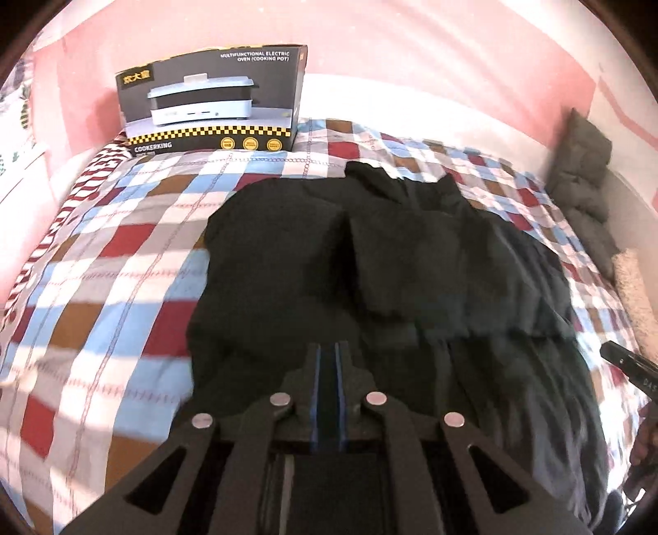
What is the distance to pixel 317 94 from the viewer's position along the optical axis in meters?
0.547

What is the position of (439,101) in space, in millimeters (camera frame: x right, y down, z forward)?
(334, -531, 544)

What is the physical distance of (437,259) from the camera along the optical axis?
222 millimetres

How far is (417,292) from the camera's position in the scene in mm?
204

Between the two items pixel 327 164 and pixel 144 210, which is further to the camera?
pixel 327 164

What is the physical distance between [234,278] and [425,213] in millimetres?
214

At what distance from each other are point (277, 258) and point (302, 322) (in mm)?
63

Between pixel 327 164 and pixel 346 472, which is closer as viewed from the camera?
pixel 346 472

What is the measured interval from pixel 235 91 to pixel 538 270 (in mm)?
583

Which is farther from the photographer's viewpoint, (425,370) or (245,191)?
(245,191)

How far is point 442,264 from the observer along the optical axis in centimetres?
21.9

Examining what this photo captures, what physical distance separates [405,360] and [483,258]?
0.445 feet

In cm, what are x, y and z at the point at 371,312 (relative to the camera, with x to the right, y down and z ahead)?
(3.6, 2.3, 19.7)

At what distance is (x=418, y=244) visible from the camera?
0.756 feet

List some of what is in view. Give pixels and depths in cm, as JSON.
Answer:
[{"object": "large black padded jacket", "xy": [395, 264], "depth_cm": 21.5}, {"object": "black electric-oven box", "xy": [214, 99], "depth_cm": 37.3}, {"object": "checked bedspread", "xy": [107, 288], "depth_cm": 22.3}]

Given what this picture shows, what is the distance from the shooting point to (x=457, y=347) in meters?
0.219

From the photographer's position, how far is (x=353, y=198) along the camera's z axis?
32.3 cm

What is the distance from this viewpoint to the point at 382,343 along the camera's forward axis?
20.2 cm
